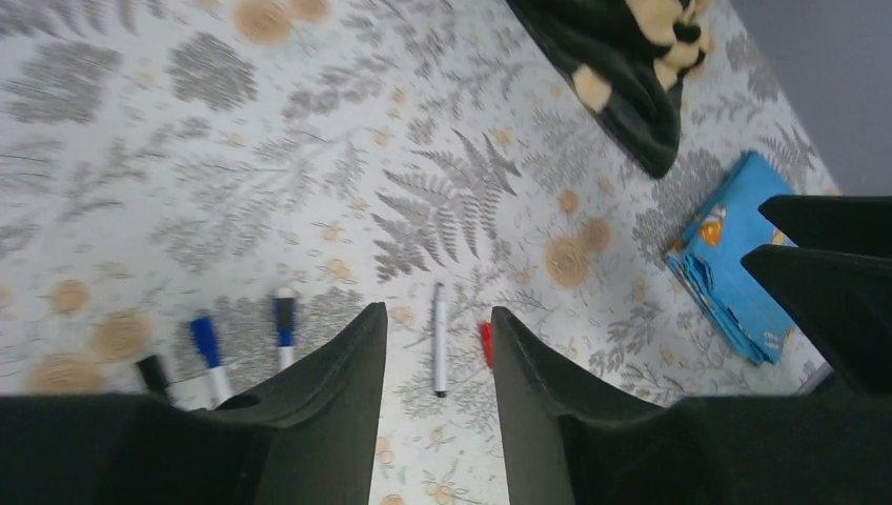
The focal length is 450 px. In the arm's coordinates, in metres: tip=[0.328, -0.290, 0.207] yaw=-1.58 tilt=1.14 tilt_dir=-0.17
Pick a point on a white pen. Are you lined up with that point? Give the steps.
White pen: at (438, 289)
Spot straight below the gripper: (359, 342)
Gap right in the image ≈ 0.059 m
Gap up in the image ≈ 0.042 m
Image right, in the arm's axes = (cos(yaw), sin(yaw)) = (cos(-1.58), sin(-1.58)) = (-0.009, -1.000)
Image up, in the arm's axes = (-sin(yaw), cos(yaw)) = (1.000, -0.009)
Move = gap right × image right + gap up × image up = 0.059 × (-0.009, -1.000) + 0.042 × (1.000, -0.009) = (0.041, -0.059) m
Goal = tip + move = (0.328, -0.290) + (0.041, -0.059) = (0.369, -0.349) m
Length of the move = √(0.041² + (-0.059)²) = 0.072 m
Lined up (within 0.02 m)? 0.072 ≥ 0.02, so no
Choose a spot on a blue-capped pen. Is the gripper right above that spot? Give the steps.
Blue-capped pen: at (202, 326)
Spot straight below the gripper: (359, 342)
Gap right in the image ≈ -0.102 m
Gap up in the image ≈ 0.007 m
Image right, in the arm's axes = (cos(yaw), sin(yaw)) = (cos(-1.58), sin(-1.58)) = (-0.009, -1.000)
Image up, in the arm's axes = (-sin(yaw), cos(yaw)) = (1.000, -0.009)
Move = gap right × image right + gap up × image up = -0.102 × (-0.009, -1.000) + 0.007 × (1.000, -0.009) = (0.008, 0.102) m
Goal = tip + move = (0.328, -0.290) + (0.008, 0.102) = (0.336, -0.188) m
Length of the move = √(0.008² + 0.102²) = 0.102 m
Lined up (within 0.02 m)? 0.102 ≥ 0.02, so no
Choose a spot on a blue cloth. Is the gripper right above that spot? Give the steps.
Blue cloth: at (729, 230)
Spot straight below the gripper: (359, 342)
Gap right in the image ≈ 0.337 m
Gap up in the image ≈ 0.108 m
Image right, in the arm's axes = (cos(yaw), sin(yaw)) = (cos(-1.58), sin(-1.58)) = (-0.009, -1.000)
Image up, in the arm's axes = (-sin(yaw), cos(yaw)) = (1.000, -0.009)
Move = gap right × image right + gap up × image up = 0.337 × (-0.009, -1.000) + 0.108 × (1.000, -0.009) = (0.105, -0.338) m
Goal = tip + move = (0.328, -0.290) + (0.105, -0.338) = (0.433, -0.628) m
Length of the move = √(0.105² + (-0.338)²) = 0.354 m
Lined up (within 0.02 m)? 0.354 ≥ 0.02, so no
